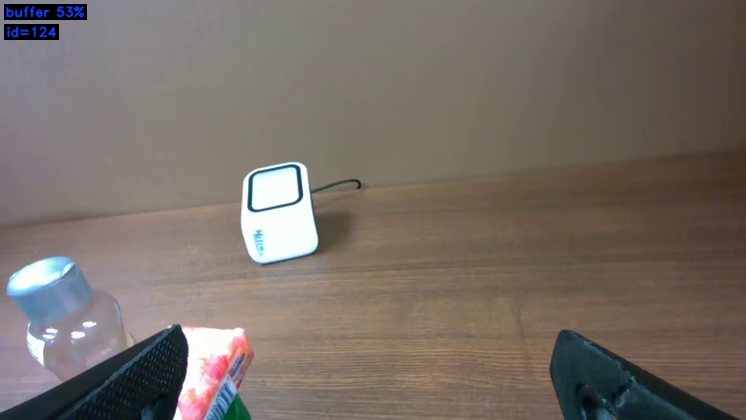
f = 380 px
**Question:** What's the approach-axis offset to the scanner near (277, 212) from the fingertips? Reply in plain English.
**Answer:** Ignoring sideways offset, the scanner near (277, 212) is ahead of the fingertips along the approach axis by 13.7 inches.

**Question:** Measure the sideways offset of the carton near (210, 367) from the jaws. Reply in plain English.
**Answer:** To line the gripper up with the carton near (210, 367), it needs to move 3.2 inches left.

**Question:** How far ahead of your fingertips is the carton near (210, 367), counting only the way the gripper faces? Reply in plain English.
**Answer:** Measured along the approach axis, the fingertips are short of the carton near (210, 367) by 2.7 inches.

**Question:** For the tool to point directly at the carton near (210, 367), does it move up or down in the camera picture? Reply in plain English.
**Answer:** The gripper, to aim squarely at the carton near (210, 367), must move in the image down.

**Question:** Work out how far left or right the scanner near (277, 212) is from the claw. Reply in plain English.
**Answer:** Taken left-right from the claw, the scanner near (277, 212) is located 4.5 inches left.

